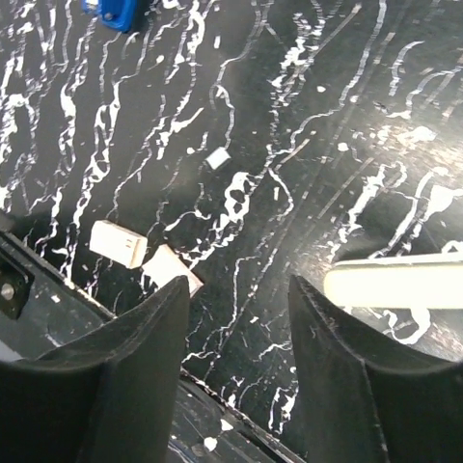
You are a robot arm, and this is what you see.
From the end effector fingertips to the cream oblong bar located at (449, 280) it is 15.3 cm.
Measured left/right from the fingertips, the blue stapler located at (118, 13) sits 11.3 cm left.
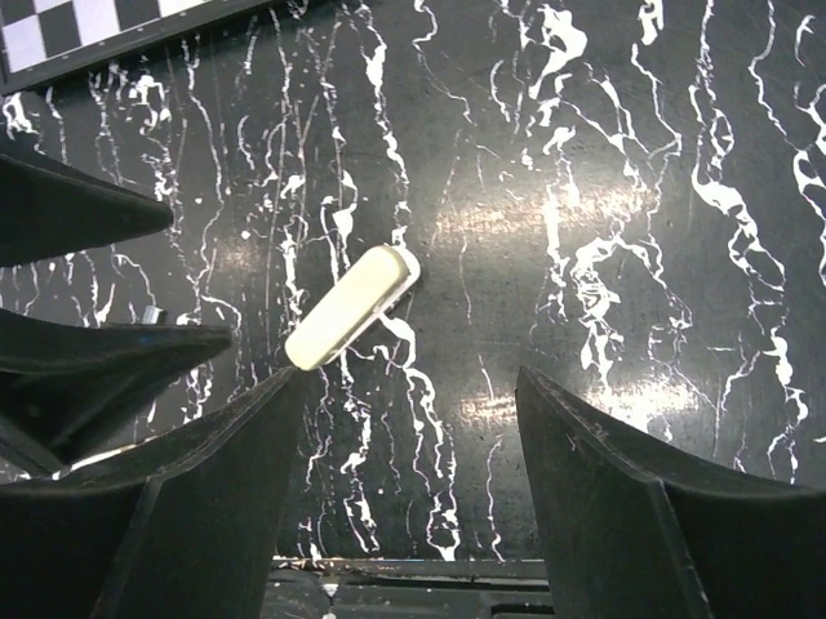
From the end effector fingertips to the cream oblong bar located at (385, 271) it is 16.7 cm.
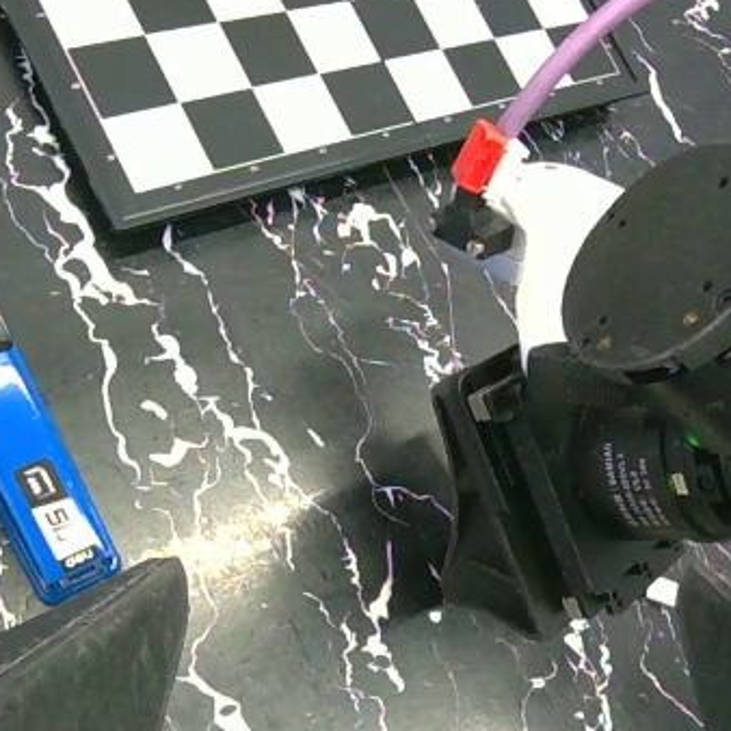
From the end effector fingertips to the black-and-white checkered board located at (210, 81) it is 32.1 cm.
